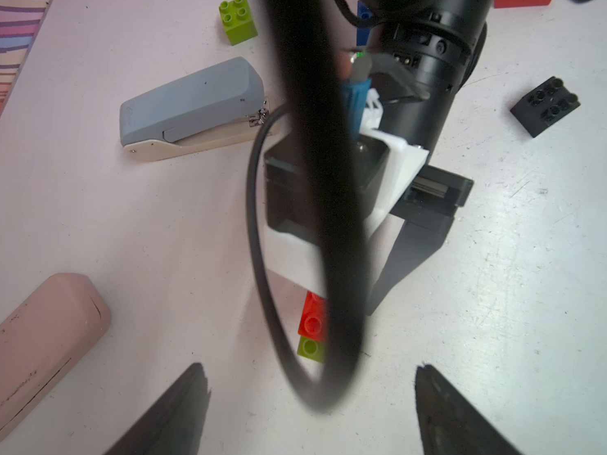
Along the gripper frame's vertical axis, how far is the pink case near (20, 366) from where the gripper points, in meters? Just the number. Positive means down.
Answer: 0.125
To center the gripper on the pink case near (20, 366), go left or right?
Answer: left
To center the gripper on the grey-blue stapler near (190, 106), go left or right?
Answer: left
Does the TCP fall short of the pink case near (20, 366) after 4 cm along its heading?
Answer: yes
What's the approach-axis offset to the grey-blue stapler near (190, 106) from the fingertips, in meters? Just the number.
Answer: 0.185
